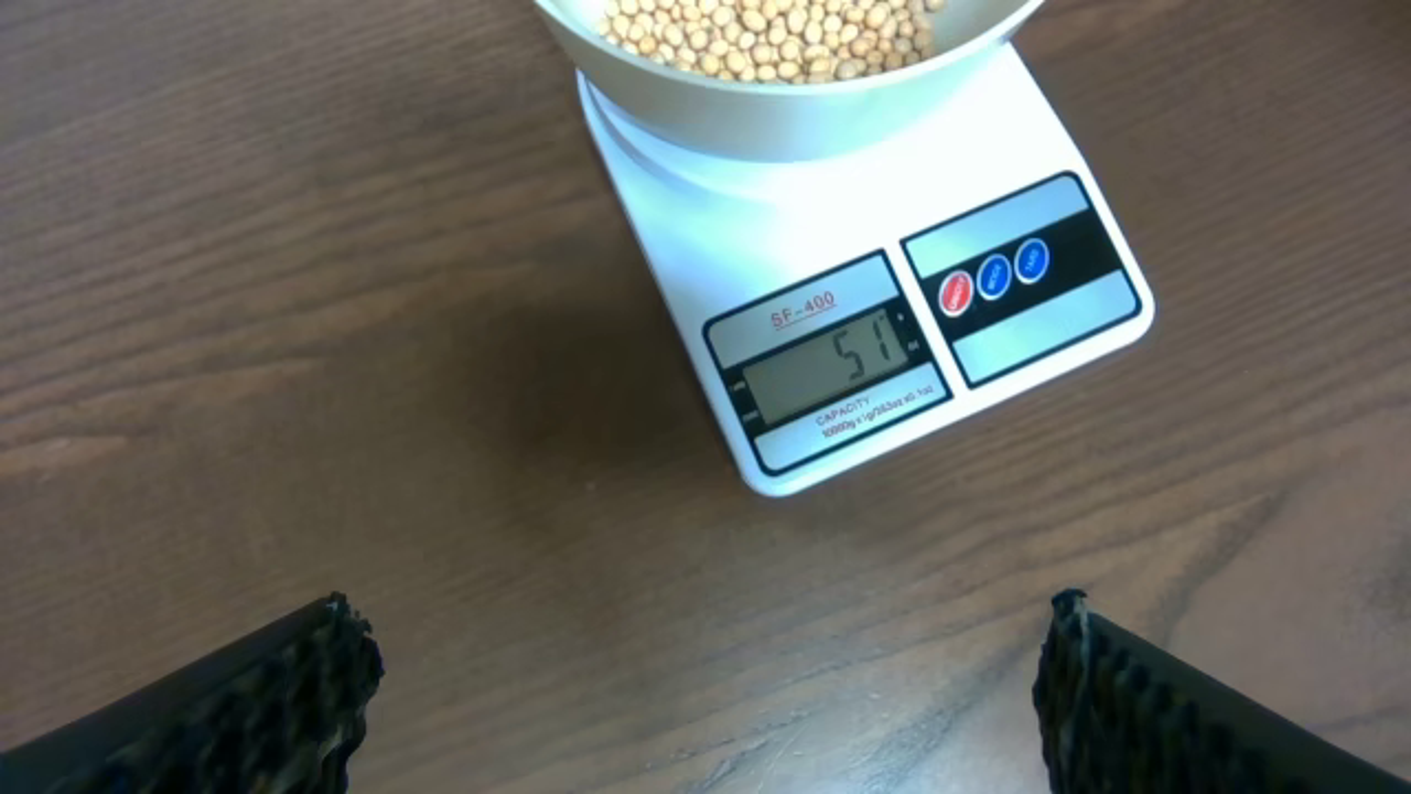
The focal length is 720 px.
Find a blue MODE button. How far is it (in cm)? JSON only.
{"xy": [1030, 261], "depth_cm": 23.9}
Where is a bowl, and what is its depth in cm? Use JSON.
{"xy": [737, 120], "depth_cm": 17.6}
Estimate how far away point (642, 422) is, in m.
0.249
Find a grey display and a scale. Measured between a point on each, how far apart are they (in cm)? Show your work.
Grey display: at (854, 353), depth ≈ 23.4 cm
Scale: at (898, 276), depth ≈ 23.8 cm
Offset across the image ≈ 3.0 cm
Depth offset = 23.8 - 23.4 = 0.4 cm
Total distance = √(offset across the image² + depth offset²) = √(3.0² + 0.4²) = 3.0 cm
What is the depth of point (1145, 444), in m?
0.243
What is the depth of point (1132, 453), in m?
0.242
